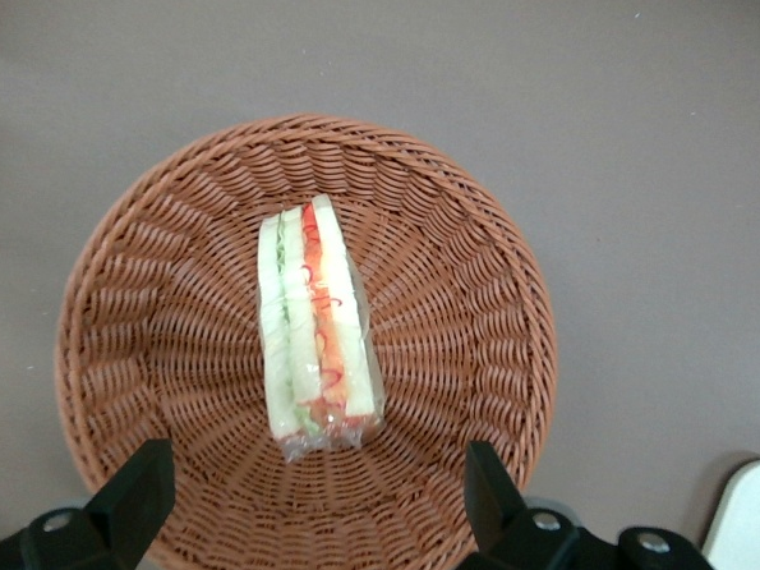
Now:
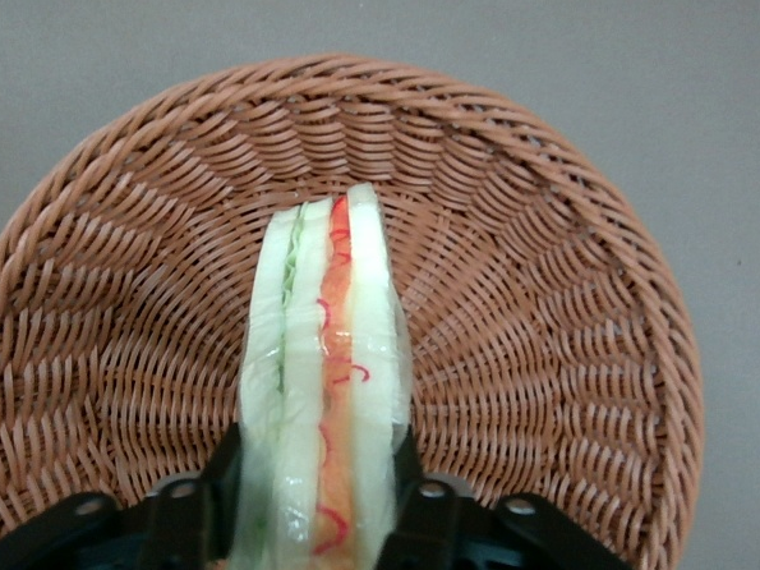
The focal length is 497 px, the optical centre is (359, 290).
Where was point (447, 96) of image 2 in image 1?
[375, 136]
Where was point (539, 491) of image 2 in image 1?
[463, 407]
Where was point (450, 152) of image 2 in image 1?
[381, 172]
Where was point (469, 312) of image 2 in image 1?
[404, 280]
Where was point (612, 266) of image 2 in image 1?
[490, 241]
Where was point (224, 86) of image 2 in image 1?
[232, 137]
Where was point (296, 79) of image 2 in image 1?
[278, 130]
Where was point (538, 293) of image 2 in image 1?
[453, 265]
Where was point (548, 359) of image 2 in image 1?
[463, 312]
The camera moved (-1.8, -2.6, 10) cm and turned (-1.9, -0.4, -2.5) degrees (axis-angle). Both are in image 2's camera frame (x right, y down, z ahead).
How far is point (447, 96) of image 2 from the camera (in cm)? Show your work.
Match in image 1: (375, 136)
Lens distortion: small
Corrected for the turn = (375, 136) rotated by (1.9, 0.4, 2.5) degrees = (386, 119)
Disparity in x = 386 - 447 = -61 px
Pixels from centre = 386 - 359 = 27 px
Depth = (focal length × move right - pixels from centre × move ahead) / disparity = (497 × (-1.8) - 27 × 10) / (-61) = (-894.6 - 270) / (-61) = -1164.6 / (-61) = 19.1 cm
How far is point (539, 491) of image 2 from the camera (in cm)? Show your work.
Match in image 1: (463, 407)
Lens distortion: small
Corrected for the turn = (463, 407) rotated by (1.9, 0.4, 2.5) degrees = (461, 394)
Disparity in y = 394 - 491 = -97 px
Pixels from centre = 394 - 290 = 104 px
Depth = (focal length × move down - pixels from centre × move ahead) / disparity = (497 × (-2.6) - 104 × 10) / (-97) = (-1292.2 - 1040) / (-97) = -2332.2 / (-97) = 24.0 cm
